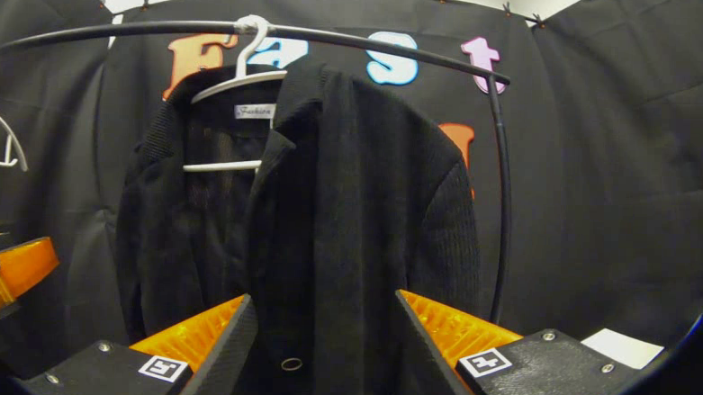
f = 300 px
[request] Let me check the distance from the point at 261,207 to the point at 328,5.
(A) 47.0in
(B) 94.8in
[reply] (A)
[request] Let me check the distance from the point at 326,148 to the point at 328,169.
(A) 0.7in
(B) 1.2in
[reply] (A)
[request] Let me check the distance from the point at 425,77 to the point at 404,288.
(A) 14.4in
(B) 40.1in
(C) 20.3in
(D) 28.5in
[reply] (B)
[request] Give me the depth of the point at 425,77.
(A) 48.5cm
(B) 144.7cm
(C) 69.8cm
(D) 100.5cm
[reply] (D)
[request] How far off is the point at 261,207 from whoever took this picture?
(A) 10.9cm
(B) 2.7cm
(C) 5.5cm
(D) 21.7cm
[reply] (D)
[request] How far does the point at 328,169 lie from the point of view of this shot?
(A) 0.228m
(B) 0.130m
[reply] (A)
